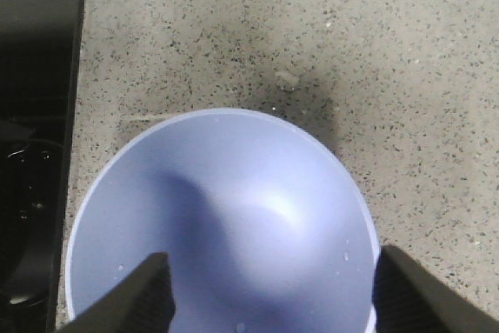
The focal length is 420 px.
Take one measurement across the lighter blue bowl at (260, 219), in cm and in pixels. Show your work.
Physical size ≈ 15.0 cm
Edges: (69, 245), (378, 245)
Size in the image = 378 - 69 = 309 px
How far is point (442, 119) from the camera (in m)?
0.263
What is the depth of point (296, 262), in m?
0.250
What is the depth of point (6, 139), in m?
0.307
